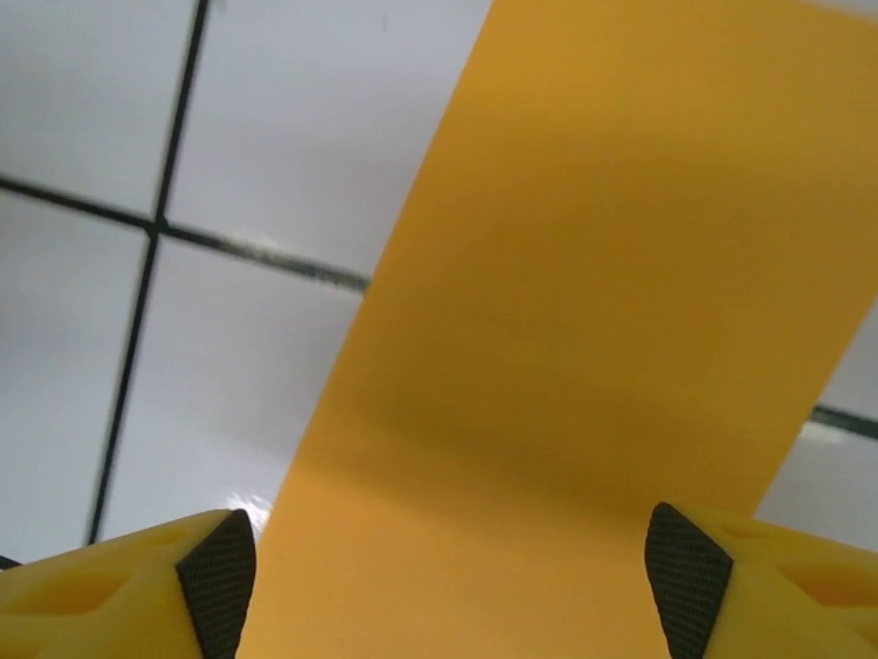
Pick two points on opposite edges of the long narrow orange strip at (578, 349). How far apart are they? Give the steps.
Real span ≈ 9.5 cm
Opposite edges: (381, 263), (790, 442)
Span in pixels = √((790 - 381)² + (442 - 263)²) = 446 px
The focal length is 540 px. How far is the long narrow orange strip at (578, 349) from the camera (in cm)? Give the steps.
Depth = focal length · real span / span in pixels = 540 · 9.5 / 446 = 11.5 cm
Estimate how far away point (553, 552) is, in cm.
12.2
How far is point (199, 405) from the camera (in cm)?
13.5
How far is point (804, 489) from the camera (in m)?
0.11
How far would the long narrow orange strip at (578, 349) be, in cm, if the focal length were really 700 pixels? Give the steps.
Depth = focal length · real span / span in pixels = 700 · 9.5 / 446 = 14.9 cm
